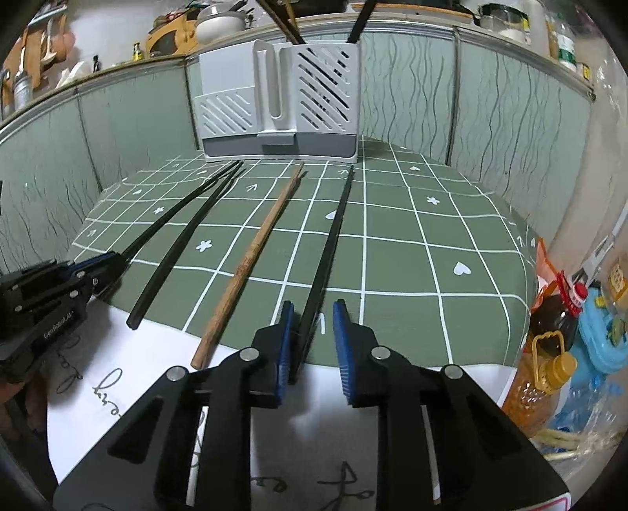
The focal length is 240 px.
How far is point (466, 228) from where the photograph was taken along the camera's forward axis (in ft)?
0.604

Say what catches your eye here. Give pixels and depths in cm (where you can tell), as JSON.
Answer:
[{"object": "grey utensil holder", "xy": [275, 98], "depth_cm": 26.9}, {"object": "oil bottle", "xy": [550, 346]}, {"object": "blue container", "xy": [601, 338]}]

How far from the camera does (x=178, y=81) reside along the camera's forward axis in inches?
25.03

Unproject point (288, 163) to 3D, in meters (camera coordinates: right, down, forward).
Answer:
(-0.031, -0.116, 0.304)

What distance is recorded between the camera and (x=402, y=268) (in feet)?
0.498

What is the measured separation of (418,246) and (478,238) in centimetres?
6.4

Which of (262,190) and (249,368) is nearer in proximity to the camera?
(249,368)

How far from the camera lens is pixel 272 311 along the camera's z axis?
13.3 centimetres

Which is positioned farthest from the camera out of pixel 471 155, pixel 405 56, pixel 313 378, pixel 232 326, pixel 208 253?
pixel 471 155

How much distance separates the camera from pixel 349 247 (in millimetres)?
169

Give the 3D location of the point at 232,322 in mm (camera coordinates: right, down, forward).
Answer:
(-44, 40, 127)

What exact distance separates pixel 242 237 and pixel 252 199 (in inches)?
2.48

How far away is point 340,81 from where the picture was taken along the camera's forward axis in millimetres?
236

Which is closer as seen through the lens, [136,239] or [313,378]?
[313,378]

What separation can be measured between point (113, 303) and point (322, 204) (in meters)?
0.196

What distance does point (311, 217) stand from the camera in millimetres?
199

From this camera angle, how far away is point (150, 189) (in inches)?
11.25

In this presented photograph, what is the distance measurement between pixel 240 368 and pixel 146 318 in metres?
0.099
